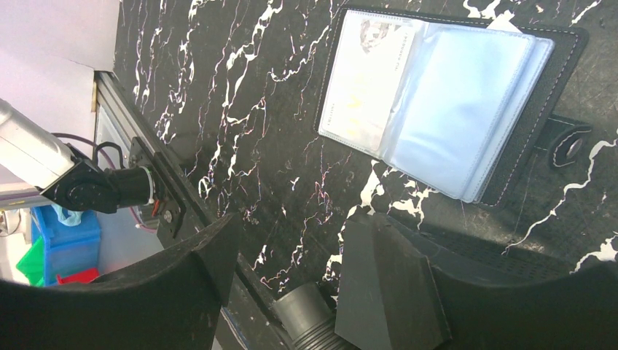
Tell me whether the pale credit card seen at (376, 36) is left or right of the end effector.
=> I'm going with right.
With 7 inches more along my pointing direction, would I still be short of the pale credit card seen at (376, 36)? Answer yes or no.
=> no
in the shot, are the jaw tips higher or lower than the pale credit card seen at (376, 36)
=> In the shot, the jaw tips appear lower than the pale credit card seen at (376, 36).
